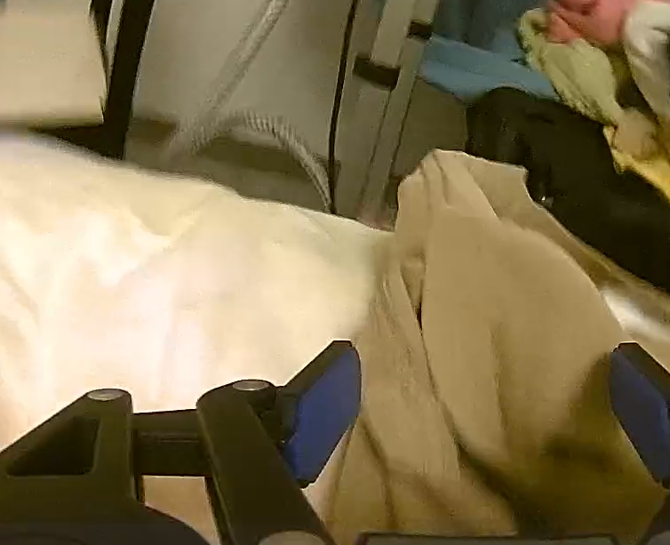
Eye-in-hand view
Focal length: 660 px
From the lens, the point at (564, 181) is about 725 mm away.
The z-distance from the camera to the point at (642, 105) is 842 mm.
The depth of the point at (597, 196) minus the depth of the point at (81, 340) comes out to 521 mm.
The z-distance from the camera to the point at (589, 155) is 790 mm.
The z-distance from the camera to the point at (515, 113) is 843 mm.
